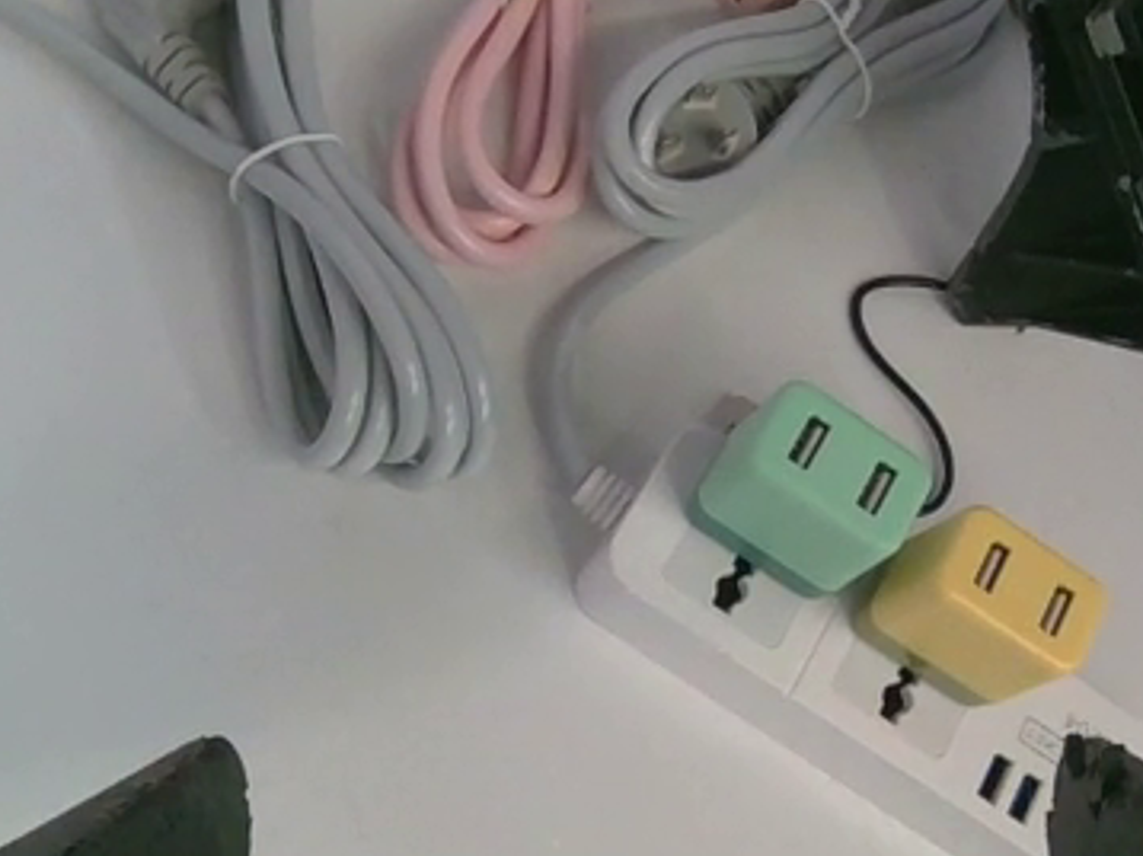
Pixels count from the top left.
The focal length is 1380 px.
(1) If a sideways scanning beam hits the white power strip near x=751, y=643 after the yellow plug, is it travelling toward the left or right?
A) right B) left
Solution: B) left
(2) Would moving the white power strip a bit to the left, as the camera sees it, bring it sideways closer to the yellow plug?
A) no B) yes
Solution: A) no
